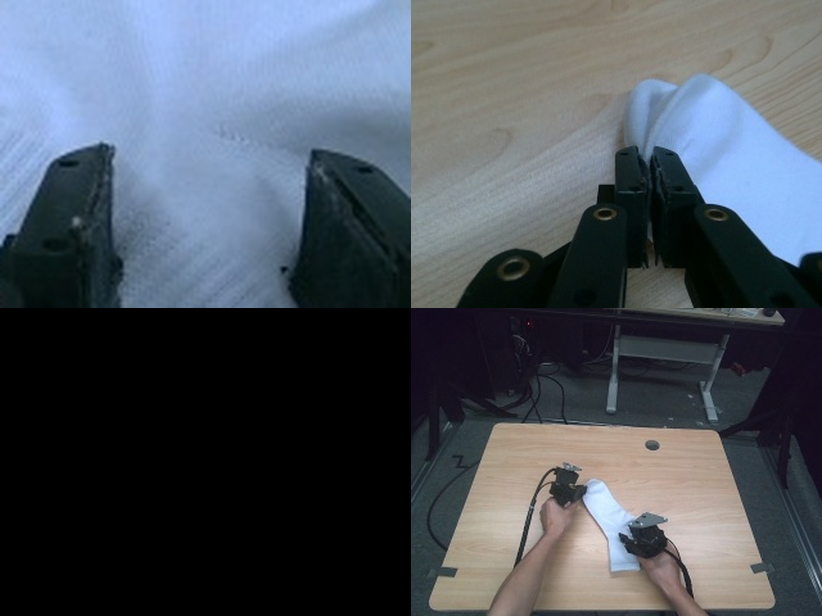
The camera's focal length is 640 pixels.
**Distance of the sock at pixel (227, 7) from the lens?
A) 63 mm B) 126 mm**
B) 126 mm

**Which sits further from the lens, point (245, 118) or point (80, 180)?
A) point (245, 118) B) point (80, 180)**
A) point (245, 118)

**Which is nearer in depth, point (83, 83) or point (239, 277)?
A) point (83, 83) B) point (239, 277)**
B) point (239, 277)

**quick check: point (66, 165) or point (33, 66) closer to cam?
A) point (66, 165) B) point (33, 66)**
A) point (66, 165)

